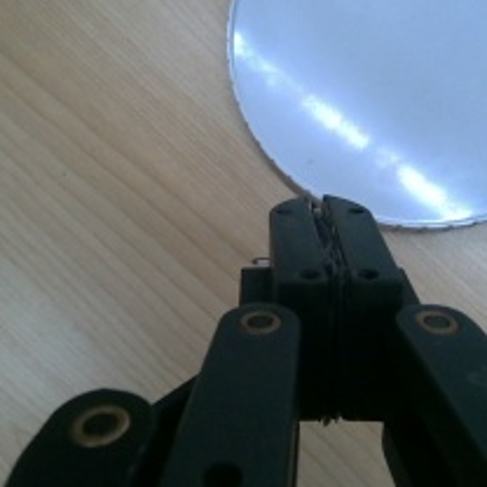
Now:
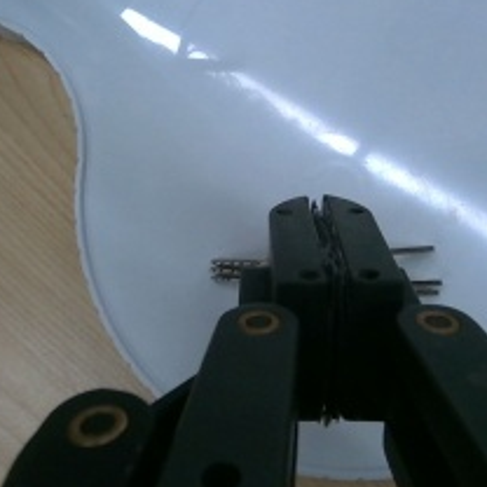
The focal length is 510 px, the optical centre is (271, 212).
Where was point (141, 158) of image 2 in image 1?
[277, 1]
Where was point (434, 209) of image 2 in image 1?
out of view
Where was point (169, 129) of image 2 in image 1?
out of view
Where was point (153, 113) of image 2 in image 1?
out of view
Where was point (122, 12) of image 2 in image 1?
out of view
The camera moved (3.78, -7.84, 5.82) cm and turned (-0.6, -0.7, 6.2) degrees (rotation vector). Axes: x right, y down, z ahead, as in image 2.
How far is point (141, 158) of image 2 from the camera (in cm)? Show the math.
Match in image 1: (277, 1)
Lens distortion: small
Corrected for the turn = (277, 1) rotated by (0.6, 0.7, -6.2) degrees = (260, -5)
Shift in y = -5 - 158 = -163 px
Pixels from centre = -5 - 212 = -217 px
Depth = (focal length · move down - pixels from centre · move ahead) / shift = (510 · (-7.84) - (-217) · 5.82) / (-163) = (-3998.4 - (-1262.94)) / (-163) = -2735.46 / (-163) = 16.8 cm
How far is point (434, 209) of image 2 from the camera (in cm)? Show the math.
Match in image 1: out of view, so can't triangulate
Depth by eye ≈ 15.1 cm
